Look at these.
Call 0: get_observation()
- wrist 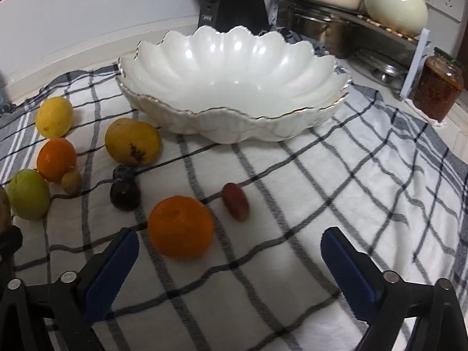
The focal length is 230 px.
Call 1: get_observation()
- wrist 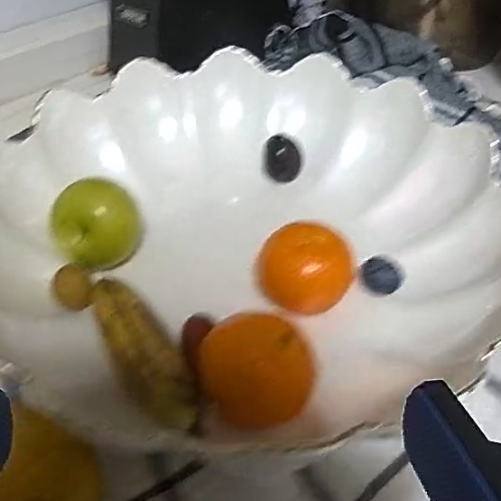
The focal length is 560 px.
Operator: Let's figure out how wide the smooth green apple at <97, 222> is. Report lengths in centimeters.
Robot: 4.7 cm
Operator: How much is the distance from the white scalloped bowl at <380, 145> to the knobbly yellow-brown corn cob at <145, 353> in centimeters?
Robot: 20.4 cm
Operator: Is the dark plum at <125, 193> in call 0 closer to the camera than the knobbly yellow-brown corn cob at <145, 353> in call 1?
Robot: yep
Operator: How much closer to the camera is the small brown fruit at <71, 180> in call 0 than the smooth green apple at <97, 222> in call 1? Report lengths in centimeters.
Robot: 10.1 cm
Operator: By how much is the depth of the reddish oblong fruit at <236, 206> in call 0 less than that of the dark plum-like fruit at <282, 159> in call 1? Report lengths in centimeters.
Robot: 16.8 cm
